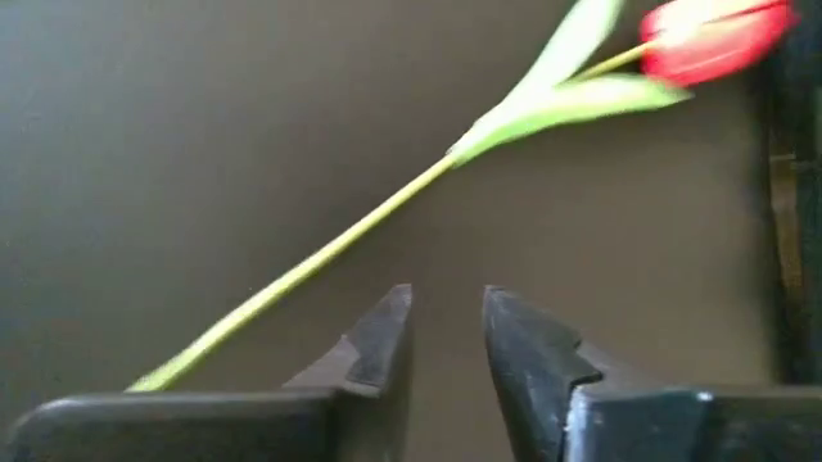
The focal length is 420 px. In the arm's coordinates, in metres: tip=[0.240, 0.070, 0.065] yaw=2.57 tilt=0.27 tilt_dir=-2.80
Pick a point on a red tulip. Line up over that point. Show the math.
Red tulip: pixel (713, 36)
Where the gripper would land: (415, 248)
Error right in the image ≈ 0.114 m
Error up in the image ≈ 0.085 m
Image right, in the arm's axes = (cos(yaw), sin(yaw)) = (cos(2.57), sin(2.57)) = (-0.841, 0.541)
Image up, in the arm's axes = (-sin(yaw), cos(yaw)) = (-0.541, -0.841)
Move = error right · image right + error up · image up = 0.114 · (-0.841, 0.541) + 0.085 · (-0.541, -0.841) = (-0.142, -0.010) m
New position = tip + move = (0.240, 0.070) + (-0.142, -0.010) = (0.098, 0.060) m
Length of the move = √((-0.142)² + (-0.010)²) = 0.142 m
Lined up before moving (within 0.02 m)? 0.142 ≥ 0.02, so no
